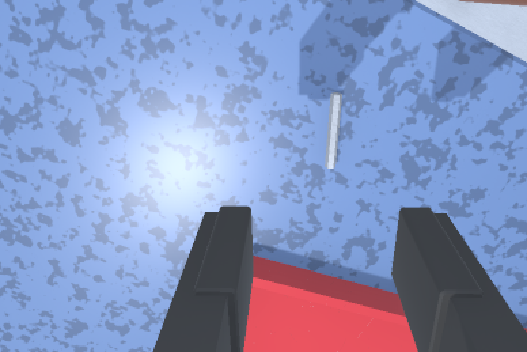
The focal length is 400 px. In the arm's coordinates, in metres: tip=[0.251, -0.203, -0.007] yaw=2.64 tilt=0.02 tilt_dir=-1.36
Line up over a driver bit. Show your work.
Driver bit: at (333, 129)
Going straight down, the gripper lands at: (313, 148)
Error right in the image ≈ 0.008 m
Error up in the image ≈ 0.011 m
Image right, in the arm's axes = (cos(yaw), sin(yaw)) = (cos(2.64), sin(2.64)) = (-0.877, 0.481)
Image up, in the arm's axes = (-sin(yaw), cos(yaw)) = (-0.481, -0.877)
Move = error right × image right + error up × image up = 0.008 × (-0.877, 0.481) + 0.011 × (-0.481, -0.877) = (-0.012, -0.006) m
Goal = tip + move = (0.251, -0.203) + (-0.012, -0.006) = (0.239, -0.209) m
Length of the move = √((-0.012)² + (-0.006)²) = 0.013 m
Lined up to begin with (within 0.02 m)? 0.013 < 0.02, so yes
